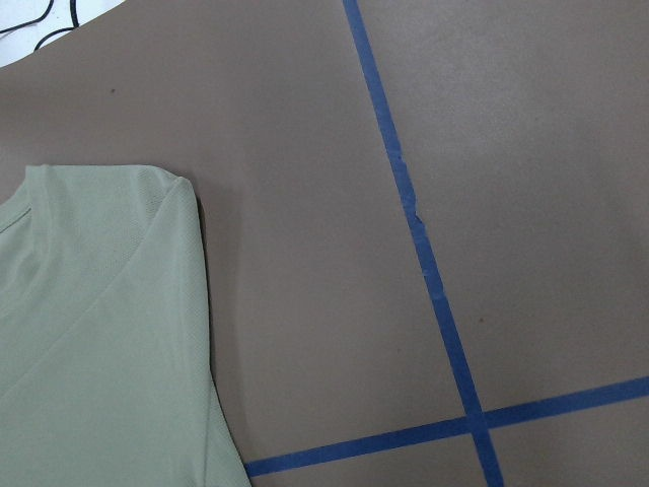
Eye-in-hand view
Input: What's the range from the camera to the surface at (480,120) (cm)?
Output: About 30.8 centimetres from the camera.
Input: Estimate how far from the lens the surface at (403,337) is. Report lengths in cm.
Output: Looks like 30.4 centimetres.
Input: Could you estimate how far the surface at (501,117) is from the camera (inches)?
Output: 12.0 inches, roughly.
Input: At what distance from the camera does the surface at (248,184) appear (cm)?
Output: Somewhere near 35.6 centimetres.
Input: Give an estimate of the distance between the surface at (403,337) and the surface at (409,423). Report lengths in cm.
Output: Close to 5.3 centimetres.
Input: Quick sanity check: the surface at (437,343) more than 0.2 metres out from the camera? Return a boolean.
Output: True
